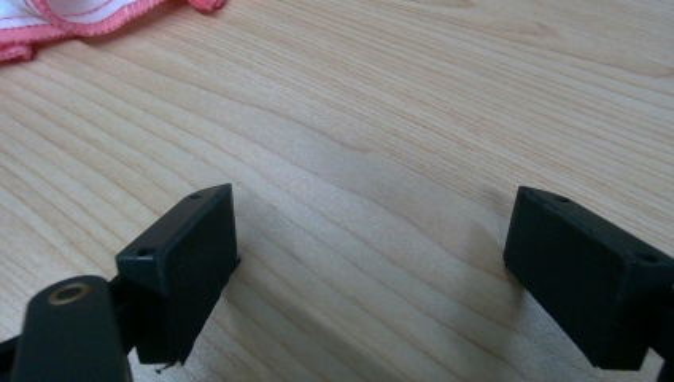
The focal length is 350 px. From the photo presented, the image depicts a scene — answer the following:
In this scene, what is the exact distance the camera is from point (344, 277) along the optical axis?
9.9 cm

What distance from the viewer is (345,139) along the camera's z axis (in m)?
0.122

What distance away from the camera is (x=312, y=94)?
0.431 feet

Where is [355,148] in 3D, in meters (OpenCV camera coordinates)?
(0.007, -0.014, 0.120)

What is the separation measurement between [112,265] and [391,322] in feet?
0.271

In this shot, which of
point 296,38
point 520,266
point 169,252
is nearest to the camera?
point 169,252

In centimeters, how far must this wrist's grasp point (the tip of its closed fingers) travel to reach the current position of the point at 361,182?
0.9

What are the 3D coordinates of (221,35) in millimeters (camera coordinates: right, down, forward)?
(-49, -66, 147)

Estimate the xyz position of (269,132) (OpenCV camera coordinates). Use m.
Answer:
(-0.024, -0.021, 0.123)

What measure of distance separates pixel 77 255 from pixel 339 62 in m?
0.112

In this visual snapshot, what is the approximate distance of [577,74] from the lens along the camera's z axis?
135 millimetres

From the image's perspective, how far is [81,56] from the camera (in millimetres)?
142

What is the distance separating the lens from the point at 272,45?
14.4 cm

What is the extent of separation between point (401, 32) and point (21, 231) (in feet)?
0.506

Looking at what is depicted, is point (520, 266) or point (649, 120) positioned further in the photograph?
point (649, 120)

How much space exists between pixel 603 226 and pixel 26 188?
0.162 meters

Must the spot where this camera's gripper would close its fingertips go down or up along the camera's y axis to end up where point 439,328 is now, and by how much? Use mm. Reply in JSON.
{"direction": "down", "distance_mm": 31}

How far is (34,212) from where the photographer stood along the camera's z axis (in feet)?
0.359

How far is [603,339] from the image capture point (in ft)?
0.200

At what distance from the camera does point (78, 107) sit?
0.425 ft

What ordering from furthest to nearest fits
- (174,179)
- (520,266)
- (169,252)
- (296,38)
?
(296,38) → (174,179) → (520,266) → (169,252)

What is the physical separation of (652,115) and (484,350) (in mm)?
109

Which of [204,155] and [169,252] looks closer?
[169,252]

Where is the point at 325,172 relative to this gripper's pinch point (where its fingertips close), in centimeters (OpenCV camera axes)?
(-1.3, -1.3, 0.3)

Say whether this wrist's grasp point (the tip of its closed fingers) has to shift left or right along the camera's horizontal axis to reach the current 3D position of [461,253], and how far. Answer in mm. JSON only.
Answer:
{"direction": "right", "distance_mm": 28}

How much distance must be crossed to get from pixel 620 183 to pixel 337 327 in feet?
0.336
